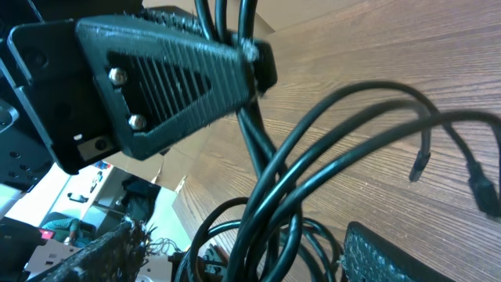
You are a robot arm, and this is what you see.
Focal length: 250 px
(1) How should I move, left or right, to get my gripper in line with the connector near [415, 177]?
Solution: right
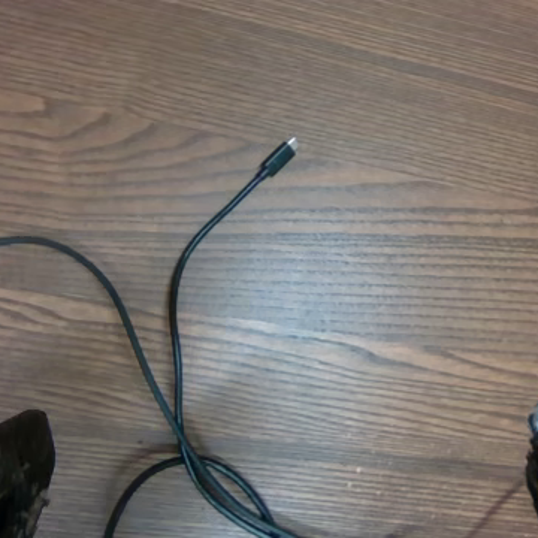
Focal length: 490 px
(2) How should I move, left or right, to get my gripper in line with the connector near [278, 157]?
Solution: left
